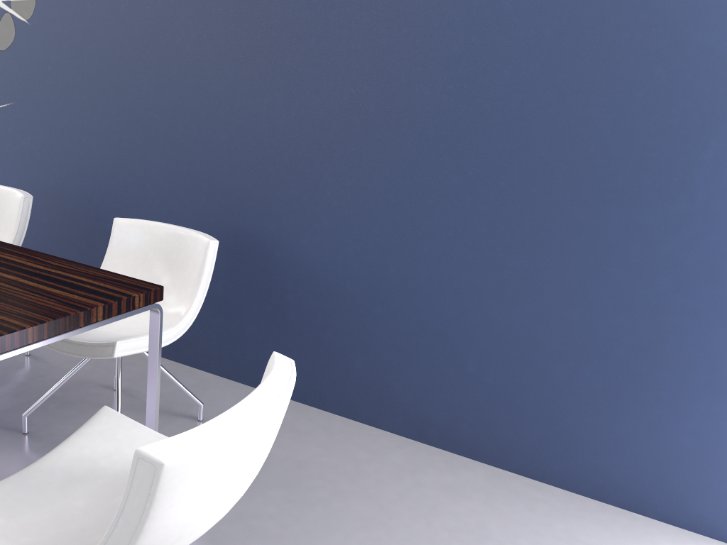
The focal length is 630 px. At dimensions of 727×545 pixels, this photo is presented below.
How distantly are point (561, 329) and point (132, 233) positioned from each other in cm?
178

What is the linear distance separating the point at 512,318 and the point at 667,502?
0.89 m

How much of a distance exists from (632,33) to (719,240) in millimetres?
760

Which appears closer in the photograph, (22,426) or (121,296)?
(121,296)

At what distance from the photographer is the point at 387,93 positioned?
8.22ft

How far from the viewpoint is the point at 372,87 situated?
2528mm

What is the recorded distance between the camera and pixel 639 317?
2.28 meters

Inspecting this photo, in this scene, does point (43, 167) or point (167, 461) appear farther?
point (43, 167)

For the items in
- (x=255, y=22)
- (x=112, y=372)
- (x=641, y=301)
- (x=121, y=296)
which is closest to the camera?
(x=121, y=296)

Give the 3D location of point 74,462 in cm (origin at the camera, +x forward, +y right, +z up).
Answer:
(151, -70, -46)

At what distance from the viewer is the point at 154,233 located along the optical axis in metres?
2.63

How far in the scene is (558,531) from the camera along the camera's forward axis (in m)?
2.25

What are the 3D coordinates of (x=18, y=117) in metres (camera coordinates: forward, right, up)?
(3.35, -1.84, 0.83)

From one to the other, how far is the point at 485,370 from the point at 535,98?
108cm

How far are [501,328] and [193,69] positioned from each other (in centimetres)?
178

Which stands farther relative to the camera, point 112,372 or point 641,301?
point 112,372

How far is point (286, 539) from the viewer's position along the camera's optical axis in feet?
6.69

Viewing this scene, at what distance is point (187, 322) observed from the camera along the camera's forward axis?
2.43 metres

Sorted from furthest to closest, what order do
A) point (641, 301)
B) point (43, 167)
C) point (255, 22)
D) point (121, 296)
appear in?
point (43, 167) > point (255, 22) > point (641, 301) > point (121, 296)

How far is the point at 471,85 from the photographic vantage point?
7.77ft

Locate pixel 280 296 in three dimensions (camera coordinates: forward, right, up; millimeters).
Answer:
(2895, -384, -109)

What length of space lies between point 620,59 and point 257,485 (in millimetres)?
1973

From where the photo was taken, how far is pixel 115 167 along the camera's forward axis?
3.15 m
